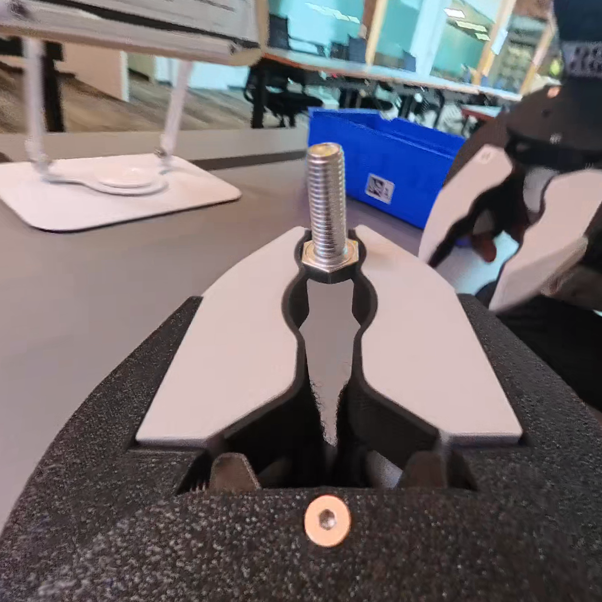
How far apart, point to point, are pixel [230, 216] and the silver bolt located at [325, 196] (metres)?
~0.343 metres
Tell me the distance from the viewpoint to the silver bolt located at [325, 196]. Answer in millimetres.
~94 millimetres
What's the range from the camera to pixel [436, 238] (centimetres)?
~20.5 centimetres
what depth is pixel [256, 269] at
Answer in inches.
~4.1 inches
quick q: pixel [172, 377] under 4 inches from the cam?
yes
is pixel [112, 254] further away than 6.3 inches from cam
yes
